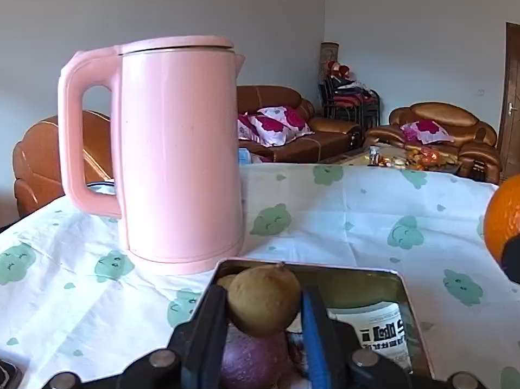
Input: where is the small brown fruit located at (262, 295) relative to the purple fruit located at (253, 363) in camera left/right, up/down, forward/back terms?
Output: Right 6 millimetres, up 59 millimetres and back 68 millimetres.
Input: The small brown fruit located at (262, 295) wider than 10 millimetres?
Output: Yes.
